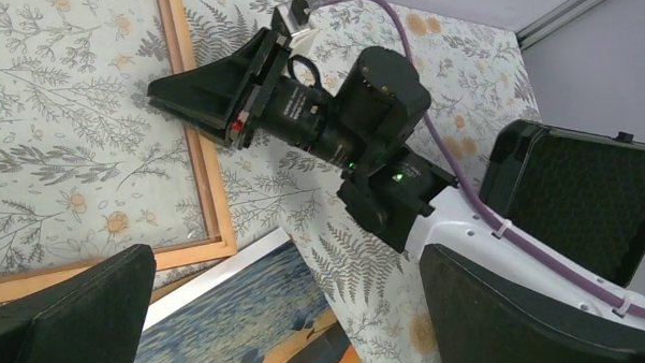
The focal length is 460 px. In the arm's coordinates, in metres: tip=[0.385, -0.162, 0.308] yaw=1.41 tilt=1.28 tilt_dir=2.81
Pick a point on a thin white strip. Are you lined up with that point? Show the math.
Thin white strip: pixel (261, 247)
Going straight down, the gripper lands at: (127, 321)
Offset right in the picture ≈ 0.118 m
Offset up in the picture ≈ 0.077 m
Picture right, in the arm's axes = (cos(yaw), sin(yaw)) = (cos(1.41), sin(1.41)) = (0.160, 0.987)
Picture up, in the arm's axes = (-sin(yaw), cos(yaw)) = (-0.987, 0.160)
Move = offset right × picture right + offset up × picture up = 0.118 × (0.160, 0.987) + 0.077 × (-0.987, 0.160) = (-0.057, 0.129) m
Goal = tip + move = (0.385, -0.162) + (-0.057, 0.129) = (0.328, -0.033) m
Distance to move = √((-0.057)² + 0.129²) = 0.141 m
Lined up (within 0.02 m)? 0.141 ≥ 0.02, so no
